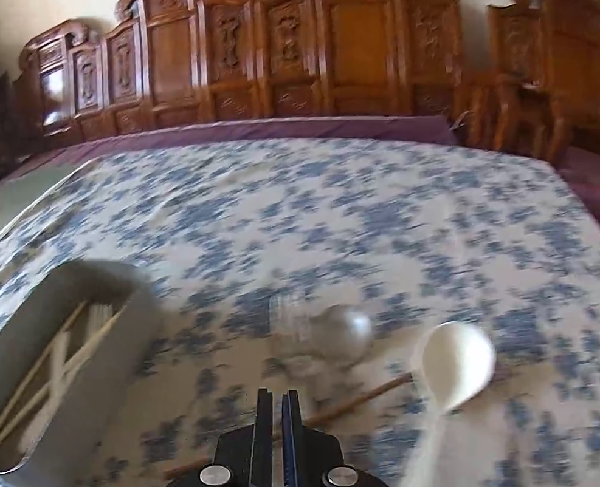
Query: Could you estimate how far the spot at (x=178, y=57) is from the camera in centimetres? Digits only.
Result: 130.2
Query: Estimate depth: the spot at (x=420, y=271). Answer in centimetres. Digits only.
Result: 34.8
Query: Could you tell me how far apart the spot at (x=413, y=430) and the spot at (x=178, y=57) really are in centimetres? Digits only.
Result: 149.6
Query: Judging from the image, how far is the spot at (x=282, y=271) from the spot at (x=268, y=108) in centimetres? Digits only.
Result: 108.7
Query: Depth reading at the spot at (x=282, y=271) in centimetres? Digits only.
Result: 36.2
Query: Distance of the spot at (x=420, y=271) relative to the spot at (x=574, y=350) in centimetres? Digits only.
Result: 16.7
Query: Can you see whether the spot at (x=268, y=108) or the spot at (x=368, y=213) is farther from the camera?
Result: spot at (x=268, y=108)
